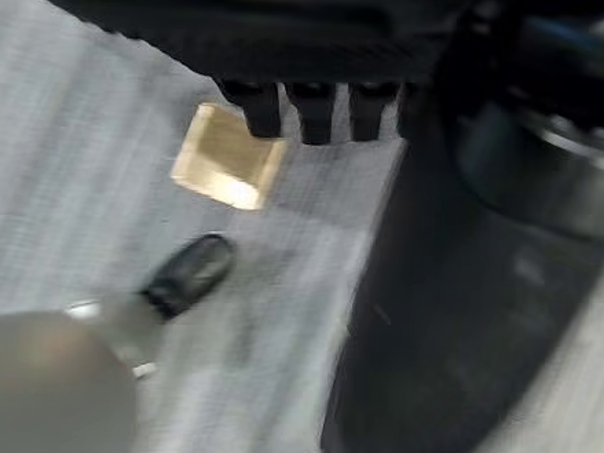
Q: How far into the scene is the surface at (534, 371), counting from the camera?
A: 2 in
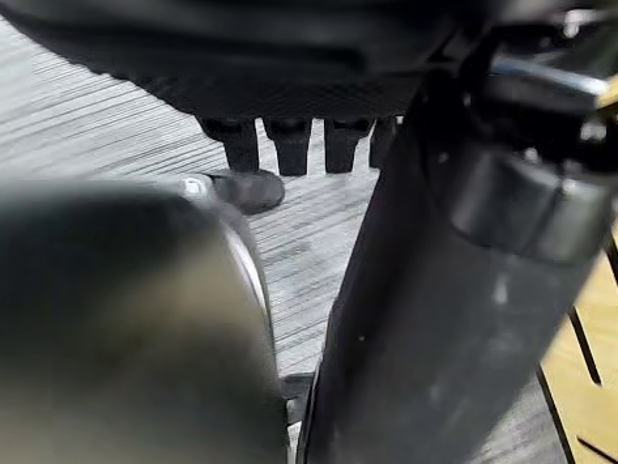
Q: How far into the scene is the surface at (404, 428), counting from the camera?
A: 3 in
